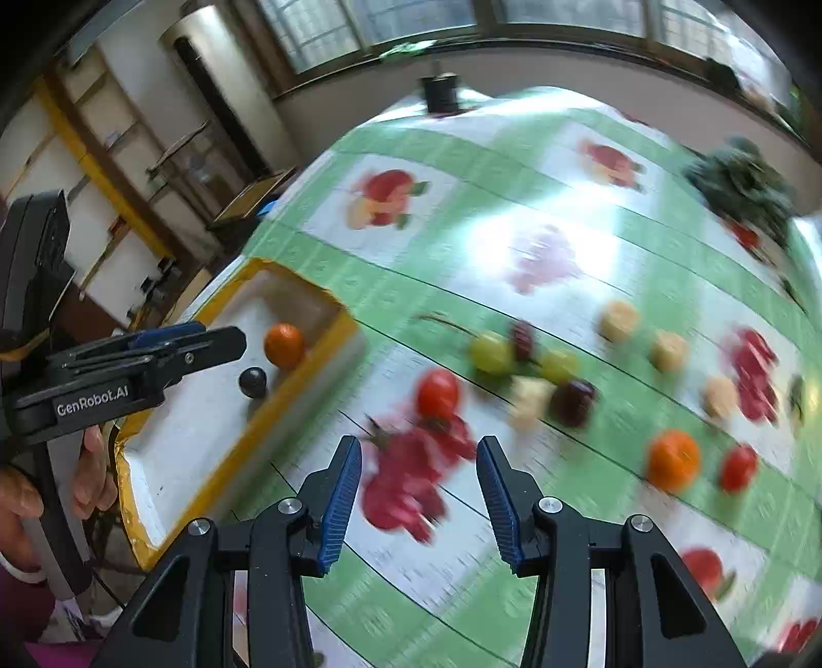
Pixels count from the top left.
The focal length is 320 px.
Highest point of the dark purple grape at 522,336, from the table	1.8 centimetres
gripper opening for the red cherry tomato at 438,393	2.6 centimetres
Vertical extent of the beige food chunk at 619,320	2.1 centimetres
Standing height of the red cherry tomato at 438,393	2.4 centimetres
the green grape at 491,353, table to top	2.1 centimetres
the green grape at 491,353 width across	2.8 centimetres
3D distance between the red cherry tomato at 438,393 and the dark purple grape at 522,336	6.6 centimetres
